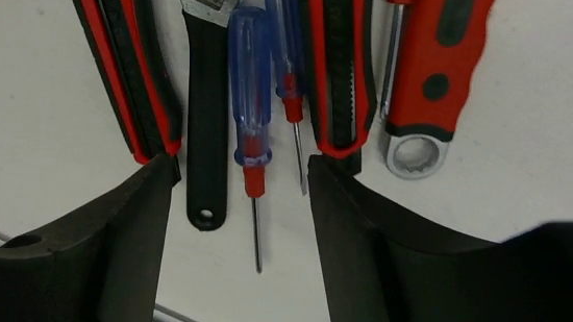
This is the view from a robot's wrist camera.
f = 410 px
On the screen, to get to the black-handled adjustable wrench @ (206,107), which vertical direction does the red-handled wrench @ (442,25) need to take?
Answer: down
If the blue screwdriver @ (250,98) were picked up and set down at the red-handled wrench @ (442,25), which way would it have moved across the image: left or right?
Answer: right
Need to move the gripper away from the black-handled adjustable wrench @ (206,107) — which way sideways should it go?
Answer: right
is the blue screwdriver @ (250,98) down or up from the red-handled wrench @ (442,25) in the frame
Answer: down
